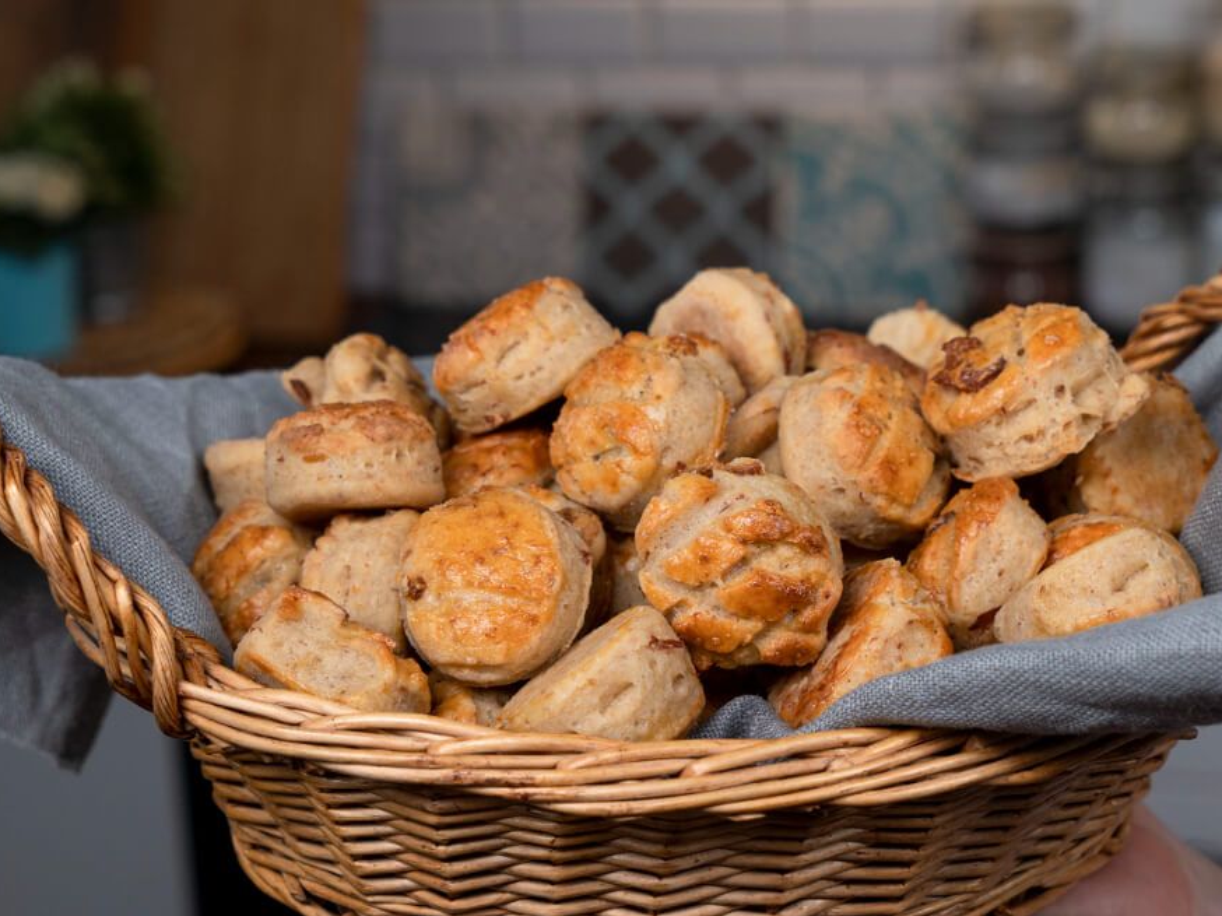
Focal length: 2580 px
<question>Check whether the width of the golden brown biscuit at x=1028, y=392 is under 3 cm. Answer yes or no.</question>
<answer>No</answer>
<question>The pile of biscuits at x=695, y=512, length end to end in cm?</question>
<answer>~27.3 cm</answer>
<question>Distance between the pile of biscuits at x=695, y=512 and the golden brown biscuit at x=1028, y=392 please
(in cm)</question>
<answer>~9.6 cm</answer>
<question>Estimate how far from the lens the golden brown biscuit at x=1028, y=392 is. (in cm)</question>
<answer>~69.1 cm</answer>
